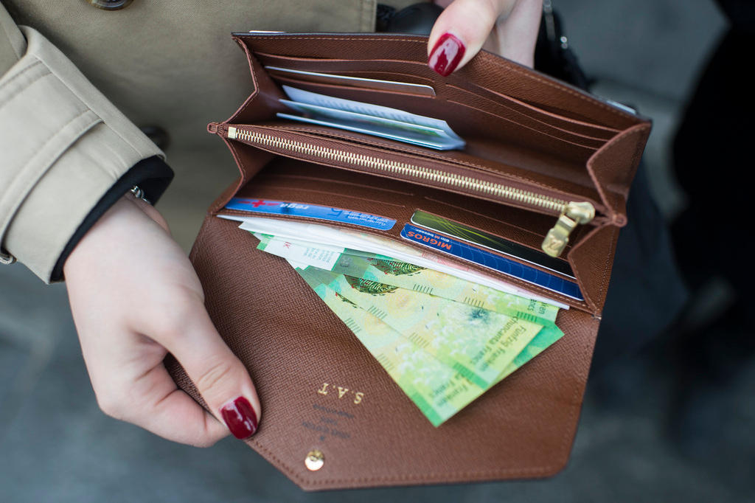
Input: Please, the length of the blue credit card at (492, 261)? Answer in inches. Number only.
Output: 3.3
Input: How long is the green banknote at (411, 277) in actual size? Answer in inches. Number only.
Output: 5.5
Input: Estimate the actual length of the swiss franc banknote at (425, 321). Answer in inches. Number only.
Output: 4.9
